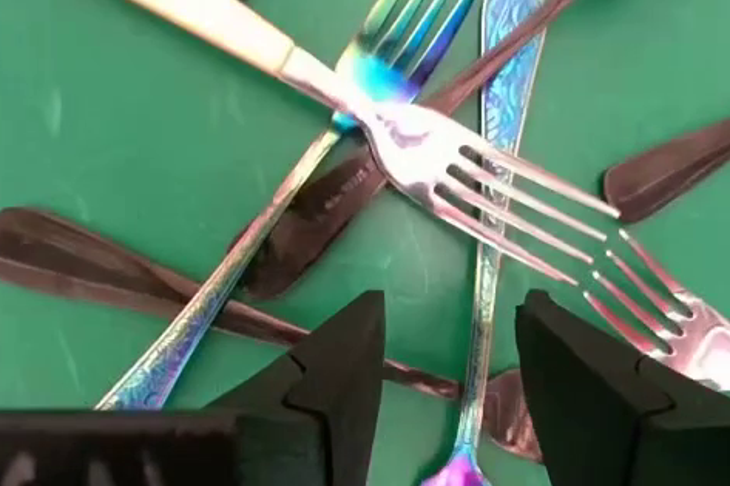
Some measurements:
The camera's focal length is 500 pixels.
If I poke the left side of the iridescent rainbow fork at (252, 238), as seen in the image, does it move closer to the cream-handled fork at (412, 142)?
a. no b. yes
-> b.
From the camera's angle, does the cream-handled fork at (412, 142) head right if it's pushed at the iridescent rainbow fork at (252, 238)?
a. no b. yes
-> a.
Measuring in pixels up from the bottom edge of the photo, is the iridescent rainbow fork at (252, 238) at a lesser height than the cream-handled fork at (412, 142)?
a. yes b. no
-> a.
